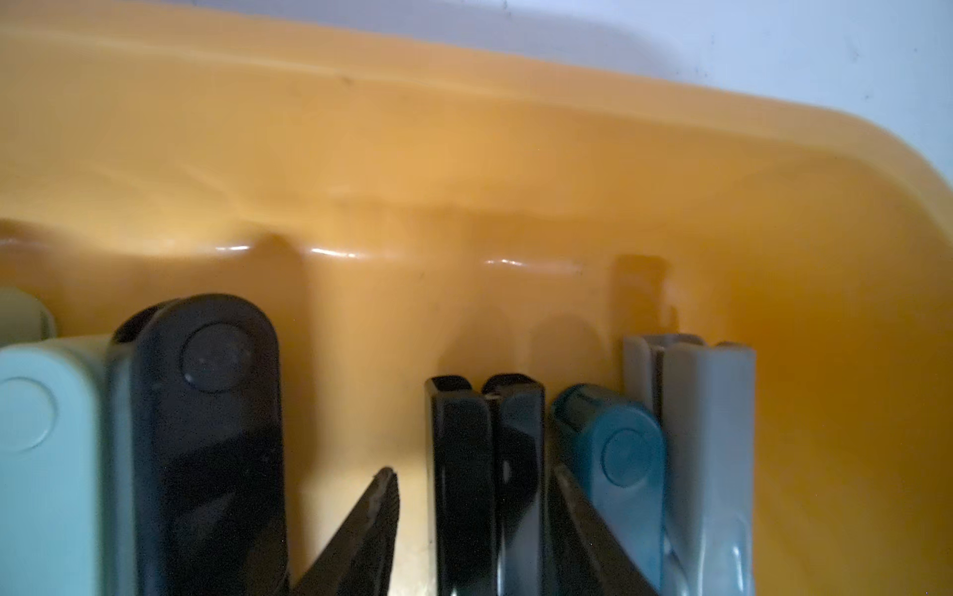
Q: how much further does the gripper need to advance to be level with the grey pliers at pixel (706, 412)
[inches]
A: The forward distance from the fingertips along the gripper's axis to the grey pliers at pixel (706, 412) is 0.5 inches.
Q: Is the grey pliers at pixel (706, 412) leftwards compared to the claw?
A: No
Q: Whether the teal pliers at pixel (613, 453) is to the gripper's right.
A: Yes
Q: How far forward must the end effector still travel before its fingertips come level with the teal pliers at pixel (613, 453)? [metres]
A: Projected onto the approach axis, the distance from the fingertips to the teal pliers at pixel (613, 453) comes to 0.009 metres.
